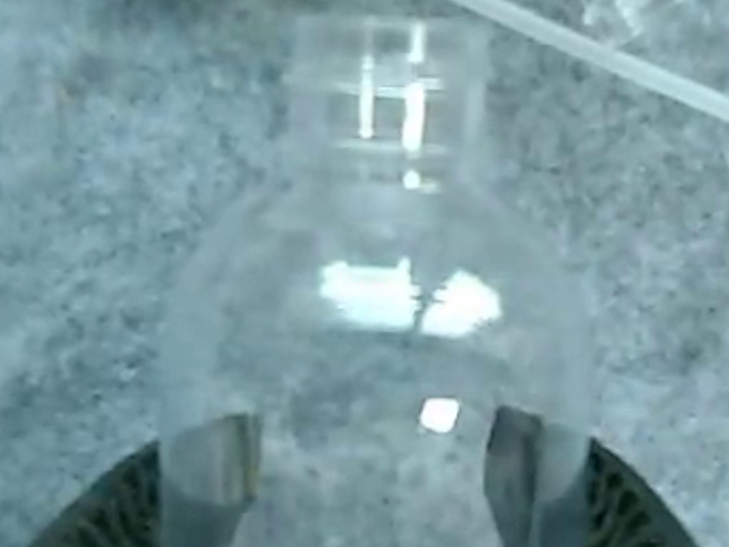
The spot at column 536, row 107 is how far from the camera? 5.7 inches
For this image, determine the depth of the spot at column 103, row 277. 5.3 inches
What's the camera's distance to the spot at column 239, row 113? 5.5 inches
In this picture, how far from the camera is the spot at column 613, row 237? 5.7 inches
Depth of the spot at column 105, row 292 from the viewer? 5.3 inches
